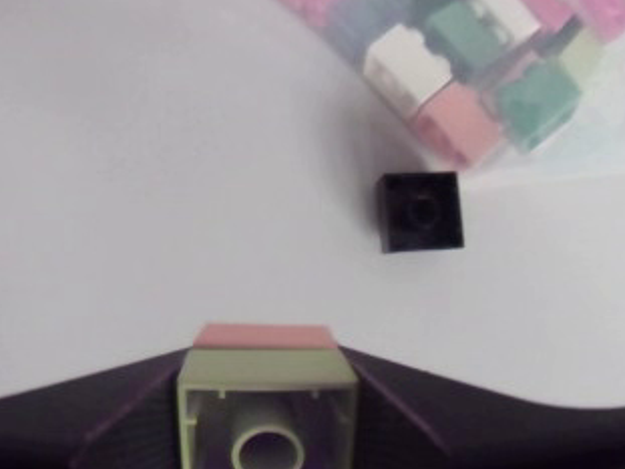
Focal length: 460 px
the black brick at pixel 421,212 z-depth	181 mm
the spot at 320,206 z-depth	200 mm
the spot at 127,252 z-depth	195 mm
the spot at 539,162 z-depth	208 mm
the spot at 549,95 z-depth	175 mm
